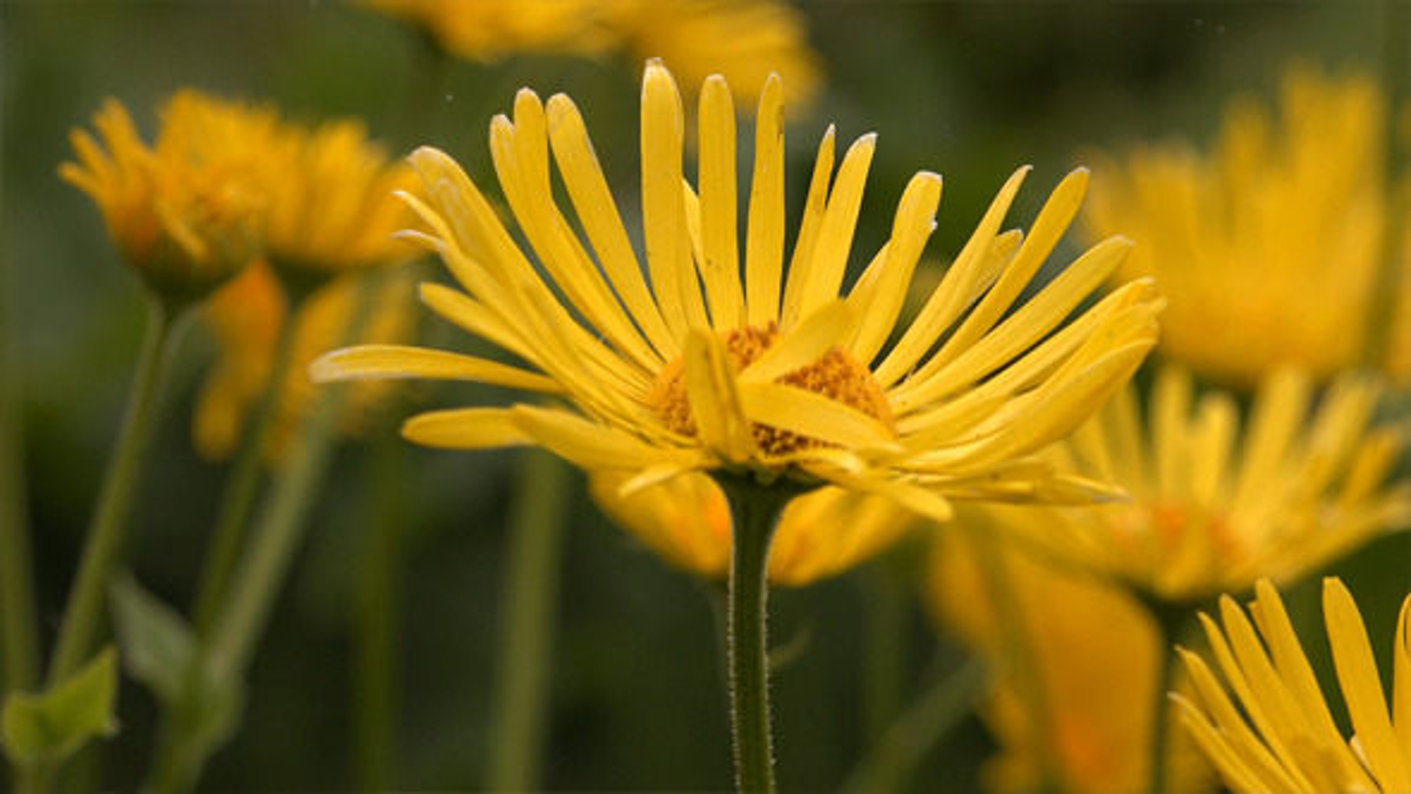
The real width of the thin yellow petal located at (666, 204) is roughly 0.3 centimeters.
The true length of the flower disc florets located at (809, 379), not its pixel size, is 1.6 centimeters.
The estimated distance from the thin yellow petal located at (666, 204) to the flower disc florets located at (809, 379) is 1.7 centimeters.
